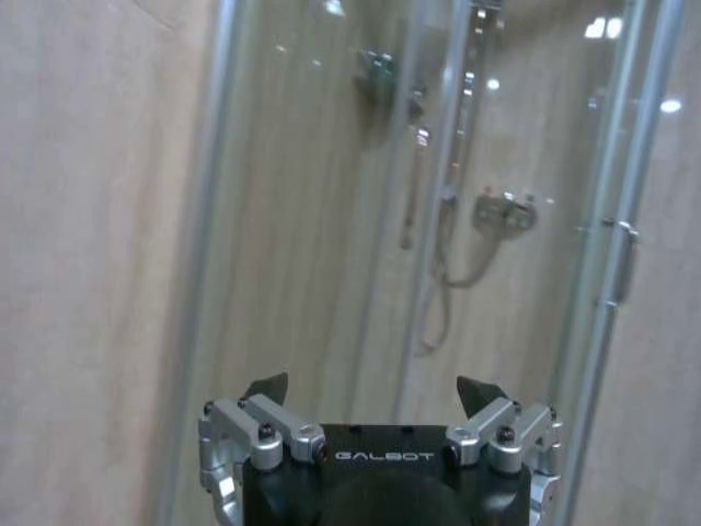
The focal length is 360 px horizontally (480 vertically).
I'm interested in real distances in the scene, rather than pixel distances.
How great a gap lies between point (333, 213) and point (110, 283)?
81.3cm

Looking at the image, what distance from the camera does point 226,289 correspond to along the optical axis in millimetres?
808

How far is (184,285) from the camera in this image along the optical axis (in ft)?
2.409

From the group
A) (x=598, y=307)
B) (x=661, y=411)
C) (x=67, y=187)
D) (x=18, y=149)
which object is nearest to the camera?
(x=18, y=149)

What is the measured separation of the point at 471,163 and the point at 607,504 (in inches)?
39.24

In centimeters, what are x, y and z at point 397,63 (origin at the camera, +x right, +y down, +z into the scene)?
(14.7, -56.0, 131.2)

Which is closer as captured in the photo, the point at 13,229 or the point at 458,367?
the point at 13,229

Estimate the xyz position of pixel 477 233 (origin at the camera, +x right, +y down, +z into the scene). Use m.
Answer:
(0.450, -0.090, 1.341)

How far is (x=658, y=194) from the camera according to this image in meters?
1.164

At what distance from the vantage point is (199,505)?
750 millimetres

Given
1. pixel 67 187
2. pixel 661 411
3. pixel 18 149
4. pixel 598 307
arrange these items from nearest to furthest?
pixel 18 149 → pixel 67 187 → pixel 598 307 → pixel 661 411

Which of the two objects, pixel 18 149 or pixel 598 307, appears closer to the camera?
pixel 18 149

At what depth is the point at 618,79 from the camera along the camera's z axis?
1.017 meters

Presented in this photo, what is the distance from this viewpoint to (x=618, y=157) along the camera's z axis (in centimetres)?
91.7

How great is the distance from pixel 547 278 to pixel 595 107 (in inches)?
18.38

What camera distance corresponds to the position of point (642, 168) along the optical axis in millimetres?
832

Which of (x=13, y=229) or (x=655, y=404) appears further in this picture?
(x=655, y=404)

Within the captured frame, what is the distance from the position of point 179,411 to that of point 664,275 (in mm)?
1448

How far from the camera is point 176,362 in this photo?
743 mm

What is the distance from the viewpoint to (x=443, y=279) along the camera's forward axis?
1378 millimetres

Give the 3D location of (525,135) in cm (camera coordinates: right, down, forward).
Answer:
(61.2, -35.6, 129.8)

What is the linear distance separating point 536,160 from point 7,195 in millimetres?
1392

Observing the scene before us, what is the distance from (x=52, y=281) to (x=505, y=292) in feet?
4.170
